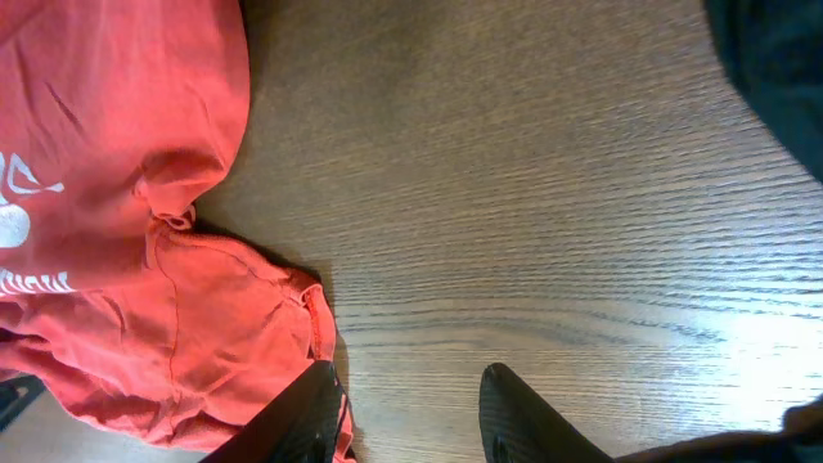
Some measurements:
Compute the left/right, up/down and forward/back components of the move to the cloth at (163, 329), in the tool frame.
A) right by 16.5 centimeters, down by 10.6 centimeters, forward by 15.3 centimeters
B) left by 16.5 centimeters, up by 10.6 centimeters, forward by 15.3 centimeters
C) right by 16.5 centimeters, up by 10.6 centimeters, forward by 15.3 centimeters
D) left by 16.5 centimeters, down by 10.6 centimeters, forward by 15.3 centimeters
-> D) left by 16.5 centimeters, down by 10.6 centimeters, forward by 15.3 centimeters
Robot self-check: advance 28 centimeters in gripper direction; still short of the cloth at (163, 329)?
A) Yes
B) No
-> B) No
